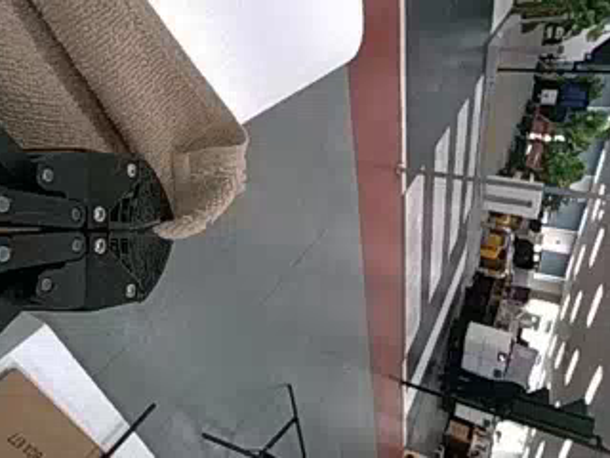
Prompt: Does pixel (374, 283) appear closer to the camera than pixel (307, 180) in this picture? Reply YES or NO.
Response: NO

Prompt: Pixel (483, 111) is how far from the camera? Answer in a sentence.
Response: The camera is 6.45 m from pixel (483, 111).

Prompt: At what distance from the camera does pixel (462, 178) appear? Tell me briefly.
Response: 3.06 m from the camera.

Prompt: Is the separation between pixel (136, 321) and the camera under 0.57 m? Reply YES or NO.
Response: NO

